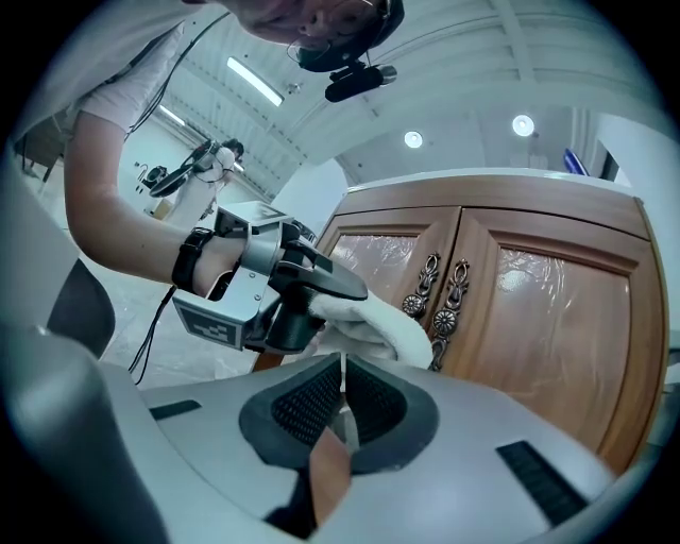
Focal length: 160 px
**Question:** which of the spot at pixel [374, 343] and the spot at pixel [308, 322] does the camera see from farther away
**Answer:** spot at pixel [308, 322]

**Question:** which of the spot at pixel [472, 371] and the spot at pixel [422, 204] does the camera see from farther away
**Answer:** spot at pixel [422, 204]

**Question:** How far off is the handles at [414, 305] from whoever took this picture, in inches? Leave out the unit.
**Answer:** 5.8

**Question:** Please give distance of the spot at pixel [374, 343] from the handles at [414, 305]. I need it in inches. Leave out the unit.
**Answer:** 2.1

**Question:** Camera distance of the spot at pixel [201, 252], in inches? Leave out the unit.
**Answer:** 4.4

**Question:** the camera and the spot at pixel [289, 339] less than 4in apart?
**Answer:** nope

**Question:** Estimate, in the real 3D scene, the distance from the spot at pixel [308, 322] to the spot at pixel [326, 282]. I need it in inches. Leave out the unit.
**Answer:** 1.9

